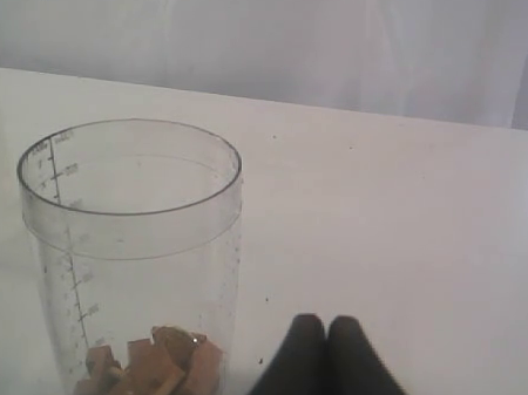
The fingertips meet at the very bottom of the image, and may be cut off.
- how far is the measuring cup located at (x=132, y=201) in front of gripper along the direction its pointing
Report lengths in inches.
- That'd be 5.9 inches.
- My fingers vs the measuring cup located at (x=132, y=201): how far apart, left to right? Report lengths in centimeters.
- Probably 8.5 centimeters left.
